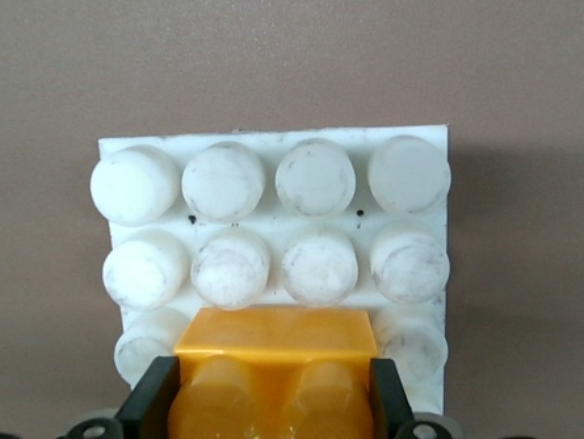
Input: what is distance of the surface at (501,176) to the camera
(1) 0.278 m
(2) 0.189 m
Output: 2
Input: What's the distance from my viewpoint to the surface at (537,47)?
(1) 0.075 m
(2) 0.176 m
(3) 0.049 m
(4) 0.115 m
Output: 2
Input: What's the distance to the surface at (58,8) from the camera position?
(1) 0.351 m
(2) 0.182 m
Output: 2
